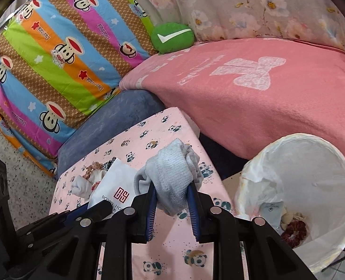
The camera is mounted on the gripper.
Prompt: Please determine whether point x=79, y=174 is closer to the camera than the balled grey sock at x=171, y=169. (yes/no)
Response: No

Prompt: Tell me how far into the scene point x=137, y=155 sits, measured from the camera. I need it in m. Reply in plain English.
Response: The z-distance from the camera to point x=137, y=155 is 0.379 metres.

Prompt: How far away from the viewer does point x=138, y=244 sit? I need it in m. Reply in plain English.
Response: Point x=138, y=244 is at a depth of 0.206 metres.

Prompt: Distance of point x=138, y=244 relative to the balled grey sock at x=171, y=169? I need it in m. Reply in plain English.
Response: Going straight from the balled grey sock at x=171, y=169 to point x=138, y=244 covers 0.204 metres.

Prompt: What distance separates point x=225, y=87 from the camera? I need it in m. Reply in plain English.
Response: Measured from the camera, point x=225, y=87 is 0.359 metres away.

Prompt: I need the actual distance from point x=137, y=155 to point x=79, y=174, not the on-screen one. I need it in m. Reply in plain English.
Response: The direct distance between point x=137, y=155 and point x=79, y=174 works out to 0.282 metres.

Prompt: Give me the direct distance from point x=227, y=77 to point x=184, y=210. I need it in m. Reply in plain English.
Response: The actual distance between point x=227, y=77 and point x=184, y=210 is close to 0.371 metres.

